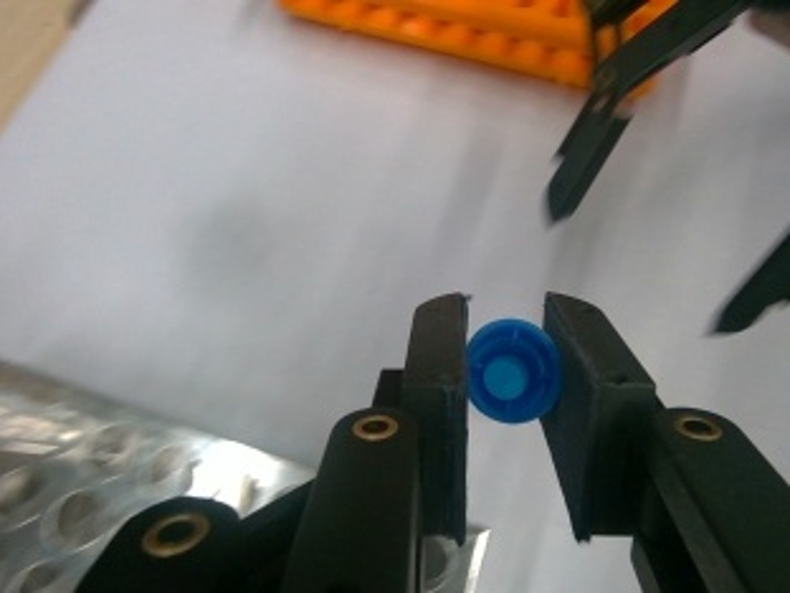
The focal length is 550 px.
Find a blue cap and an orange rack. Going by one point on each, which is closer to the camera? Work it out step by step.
Blue cap: at (515, 361), depth ≈ 9.2 cm
Orange rack: at (517, 34), depth ≈ 30.5 cm
Depths: 9.2 < 30.5
Closer to the camera: blue cap
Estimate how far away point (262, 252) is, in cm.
29.9
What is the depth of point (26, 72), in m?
0.362
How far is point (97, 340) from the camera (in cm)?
28.1
